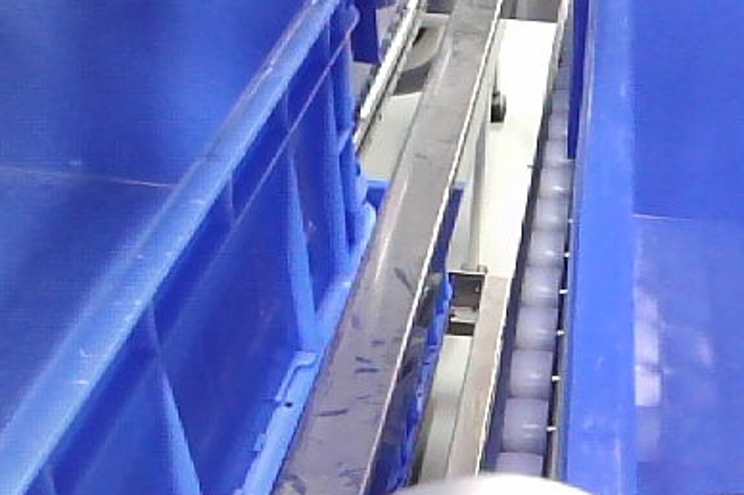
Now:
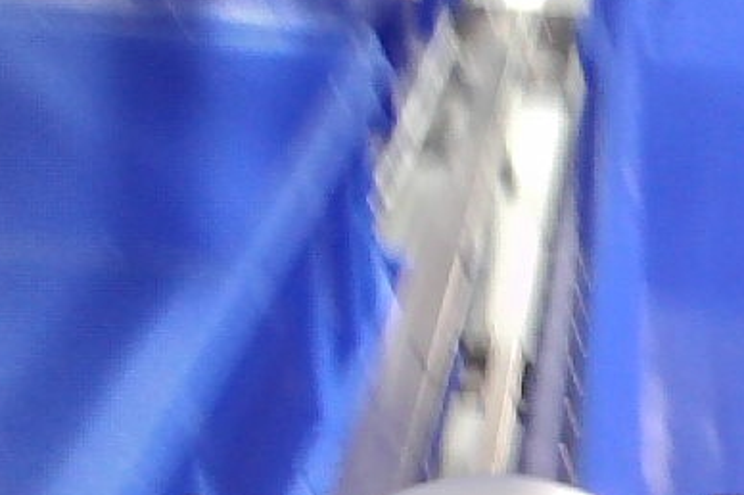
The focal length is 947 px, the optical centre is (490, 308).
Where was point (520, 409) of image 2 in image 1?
[506, 332]
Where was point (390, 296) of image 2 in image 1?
[368, 218]
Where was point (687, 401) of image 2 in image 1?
[679, 325]
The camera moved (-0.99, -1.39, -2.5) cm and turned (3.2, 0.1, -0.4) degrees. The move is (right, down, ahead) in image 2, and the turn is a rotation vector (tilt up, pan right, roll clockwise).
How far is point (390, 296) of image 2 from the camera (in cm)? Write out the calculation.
Same point in image 1: (368, 218)
Lens distortion: small
With the camera's turn undone = (368, 218) rotated by (-3.2, -0.1, 0.4) degrees = (367, 270)
Shift in y = 270 - 296 = -26 px
Pixels from centre = 270 - 308 = -38 px
Depth = (focal length × move down - pixels from centre × move ahead) / shift = (947 × (-1.39) - (-38) × (-2.5)) / (-26) = (-1316.33 - 95) / (-26) = -1411.33 / (-26) = 54.3 cm
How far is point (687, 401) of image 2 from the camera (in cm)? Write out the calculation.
Same point in image 1: (679, 325)
Lens distortion: small
With the camera's turn undone = (679, 325) rotated by (-3.2, -0.1, 0.4) degrees = (677, 379)
Shift in y = 379 - 401 = -22 px
Pixels from centre = 379 - 308 = 71 px
Depth = (focal length × move down - pixels from centre × move ahead) / shift = (947 × (-1.39) - 71 × (-2.5)) / (-22) = (-1316.33 - (-177.5)) / (-22) = -1138.83 / (-22) = 51.8 cm
